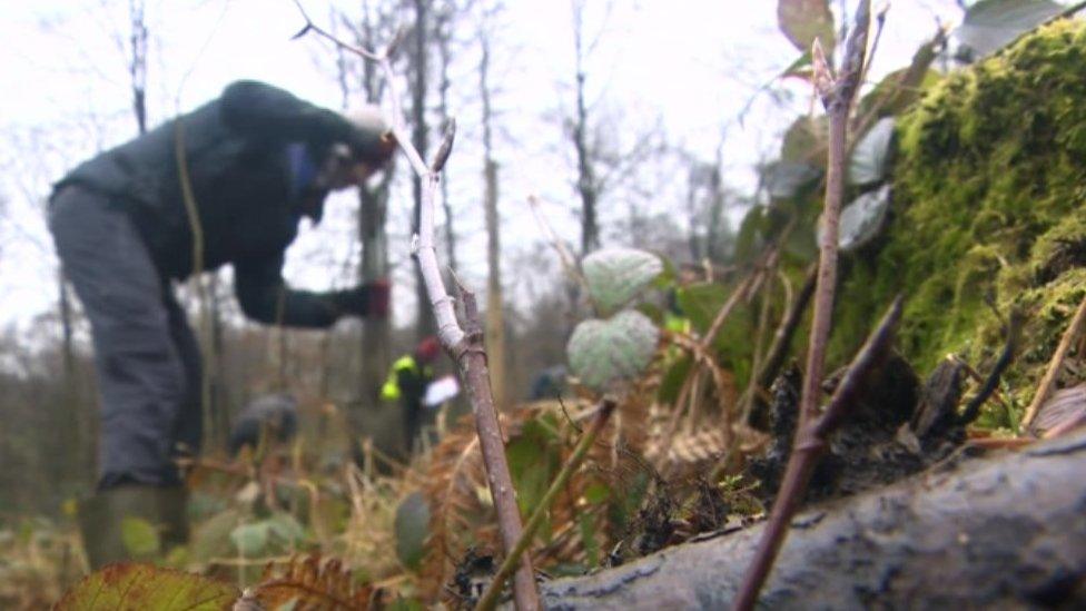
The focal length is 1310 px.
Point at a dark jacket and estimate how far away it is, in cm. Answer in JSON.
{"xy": [231, 190], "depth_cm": 346.9}
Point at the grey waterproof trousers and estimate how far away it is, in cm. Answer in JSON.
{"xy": [129, 342], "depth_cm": 336.1}
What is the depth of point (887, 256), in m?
2.086
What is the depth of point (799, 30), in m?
1.934
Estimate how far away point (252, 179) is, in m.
3.437
